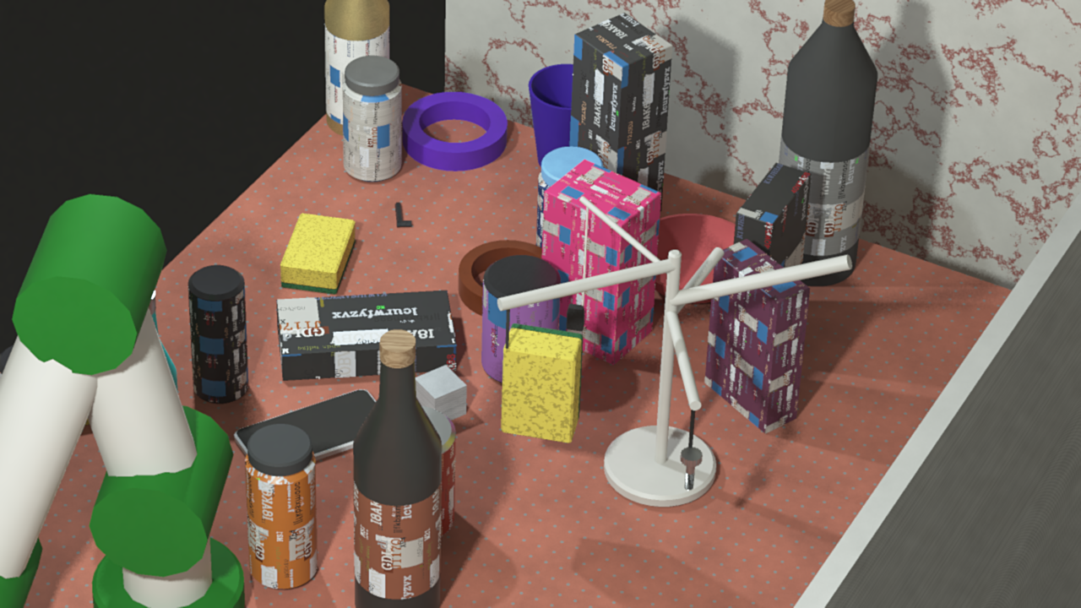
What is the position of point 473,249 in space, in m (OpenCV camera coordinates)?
(-0.068, -0.055, 3.159)

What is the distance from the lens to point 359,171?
10.731 feet

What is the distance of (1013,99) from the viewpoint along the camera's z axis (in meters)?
3.279

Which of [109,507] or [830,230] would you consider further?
[830,230]

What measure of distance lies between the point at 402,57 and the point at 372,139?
1.650 m

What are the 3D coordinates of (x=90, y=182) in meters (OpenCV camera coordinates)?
(-0.660, -0.178, 4.601)

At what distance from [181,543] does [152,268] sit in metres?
0.249

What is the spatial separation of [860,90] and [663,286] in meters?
0.275

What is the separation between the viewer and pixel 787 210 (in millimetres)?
2994

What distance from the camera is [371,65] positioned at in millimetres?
3229

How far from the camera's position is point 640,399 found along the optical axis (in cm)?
302.2

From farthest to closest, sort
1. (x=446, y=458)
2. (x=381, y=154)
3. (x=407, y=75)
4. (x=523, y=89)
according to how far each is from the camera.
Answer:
(x=407, y=75) > (x=523, y=89) > (x=381, y=154) > (x=446, y=458)

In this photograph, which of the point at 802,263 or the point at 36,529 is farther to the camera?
the point at 802,263

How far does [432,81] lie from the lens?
4.829 m

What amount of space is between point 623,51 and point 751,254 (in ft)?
0.959

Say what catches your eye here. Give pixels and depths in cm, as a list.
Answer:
- bottle (397,490): 266.1 cm

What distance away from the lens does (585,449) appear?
2.963 meters

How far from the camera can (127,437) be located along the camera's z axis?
2610 mm
